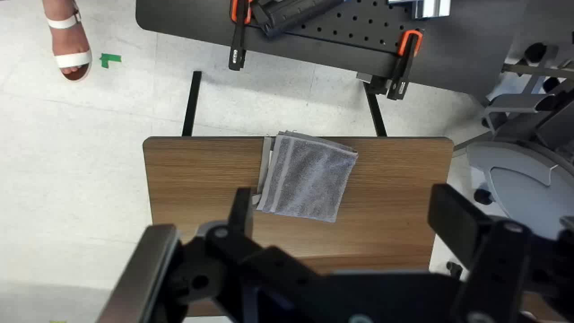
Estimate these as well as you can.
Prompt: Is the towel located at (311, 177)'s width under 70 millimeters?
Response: no

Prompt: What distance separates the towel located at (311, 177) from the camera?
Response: 65.8 centimeters

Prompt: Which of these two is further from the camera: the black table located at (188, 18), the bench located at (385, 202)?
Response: the bench

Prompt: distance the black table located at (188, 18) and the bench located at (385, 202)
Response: 51.9 centimeters

